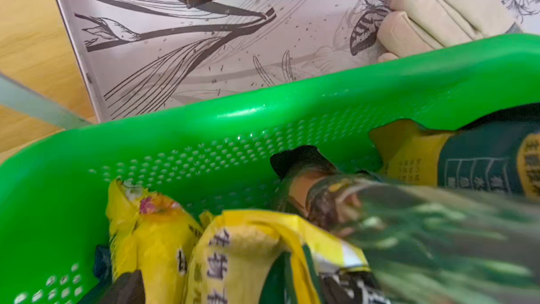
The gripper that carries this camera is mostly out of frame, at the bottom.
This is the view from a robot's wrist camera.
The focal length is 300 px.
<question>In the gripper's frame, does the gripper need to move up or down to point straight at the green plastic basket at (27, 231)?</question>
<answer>Down.</answer>
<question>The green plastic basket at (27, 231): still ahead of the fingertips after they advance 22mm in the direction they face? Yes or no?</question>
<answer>Yes.</answer>
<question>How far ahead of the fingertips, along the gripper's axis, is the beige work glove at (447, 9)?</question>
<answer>Approx. 22.0cm.</answer>
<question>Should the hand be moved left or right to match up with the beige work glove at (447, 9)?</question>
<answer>Right.</answer>
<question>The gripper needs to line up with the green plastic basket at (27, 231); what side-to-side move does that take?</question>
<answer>Left: 10.2cm.</answer>
